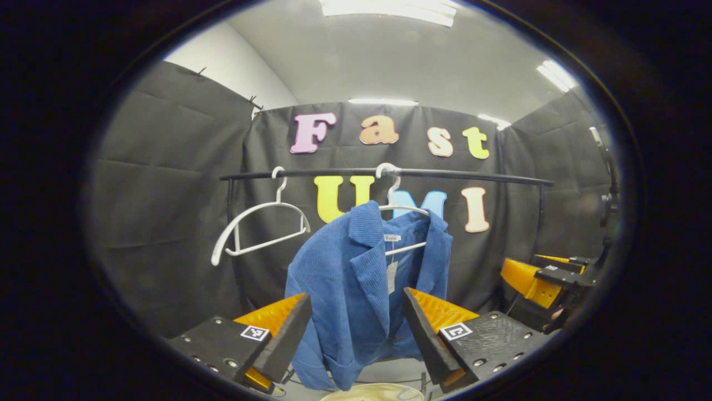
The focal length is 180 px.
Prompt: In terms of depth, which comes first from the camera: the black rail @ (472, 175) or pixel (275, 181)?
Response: black rail @ (472, 175)

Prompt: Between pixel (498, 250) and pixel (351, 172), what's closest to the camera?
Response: pixel (351, 172)

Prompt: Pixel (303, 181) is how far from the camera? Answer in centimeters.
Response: 102.4

